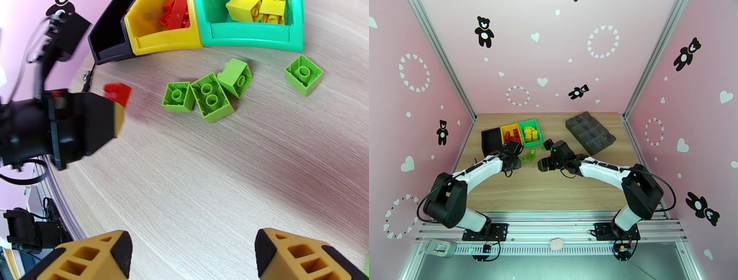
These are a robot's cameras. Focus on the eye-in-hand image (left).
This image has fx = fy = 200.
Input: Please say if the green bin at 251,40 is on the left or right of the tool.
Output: right
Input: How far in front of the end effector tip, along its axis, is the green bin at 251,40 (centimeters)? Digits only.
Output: 15.5
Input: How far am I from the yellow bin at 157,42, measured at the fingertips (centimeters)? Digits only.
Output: 25.0
